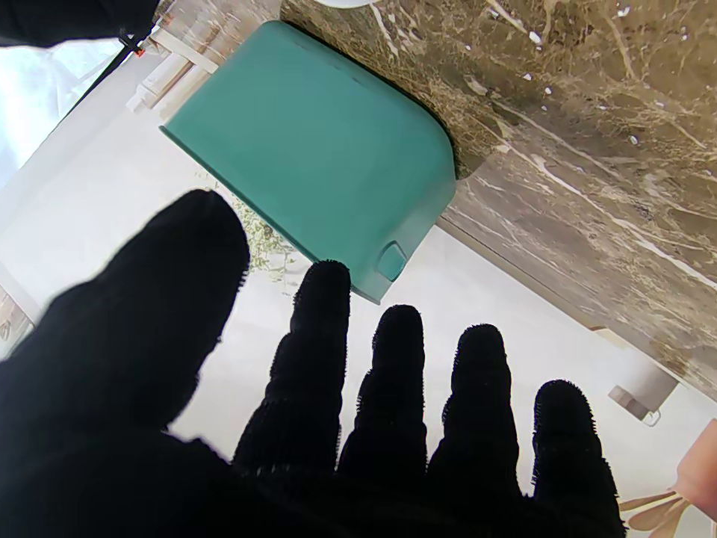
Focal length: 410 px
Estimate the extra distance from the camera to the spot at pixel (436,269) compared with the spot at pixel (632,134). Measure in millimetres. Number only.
460

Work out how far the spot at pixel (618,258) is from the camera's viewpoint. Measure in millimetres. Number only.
316

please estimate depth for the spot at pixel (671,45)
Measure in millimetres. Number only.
149

